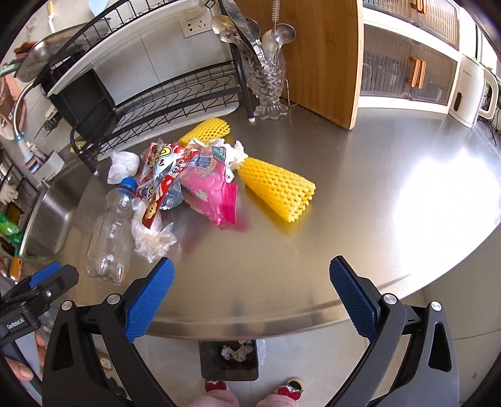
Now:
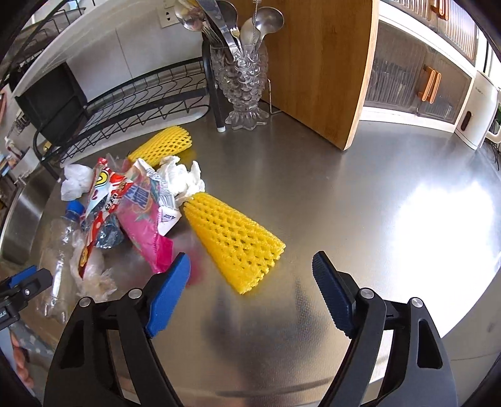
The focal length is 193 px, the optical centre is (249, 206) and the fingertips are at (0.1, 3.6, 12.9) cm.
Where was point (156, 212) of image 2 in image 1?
[222, 167]
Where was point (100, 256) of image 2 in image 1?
[159, 217]
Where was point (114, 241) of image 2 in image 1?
[174, 202]
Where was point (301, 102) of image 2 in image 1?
[312, 95]
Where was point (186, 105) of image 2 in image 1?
[221, 101]
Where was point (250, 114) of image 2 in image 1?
[273, 107]
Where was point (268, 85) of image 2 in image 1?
[286, 84]
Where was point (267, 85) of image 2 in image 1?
[285, 84]
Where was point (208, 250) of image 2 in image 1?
[259, 196]
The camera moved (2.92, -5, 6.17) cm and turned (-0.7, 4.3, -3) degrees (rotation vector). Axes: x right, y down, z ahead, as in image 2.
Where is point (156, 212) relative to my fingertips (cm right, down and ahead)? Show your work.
In image 1: (222, 167)
Lens distortion: too large to triangulate
Depth: about 13.6 cm
Right of the camera: about -7.2 cm
Down from the camera: about 0.5 cm
Offset = (right, down, depth) - fingertips = (-7.2, 0.5, 13.6) - (0.1, 3.6, 12.9) = (-7.3, -3.1, 0.7) cm
Would the fingertips close on that exact spot? no
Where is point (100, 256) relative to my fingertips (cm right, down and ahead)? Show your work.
In image 1: (159, 217)
Lens distortion: too large to triangulate
Depth: about 16.2 cm
Right of the camera: about -16.7 cm
Down from the camera: about 5.7 cm
Offset = (right, down, depth) - fingertips = (-16.7, 5.7, 16.2) - (0.1, 3.6, 12.9) = (-16.8, 2.1, 3.3) cm
Would the fingertips close on that exact spot? no
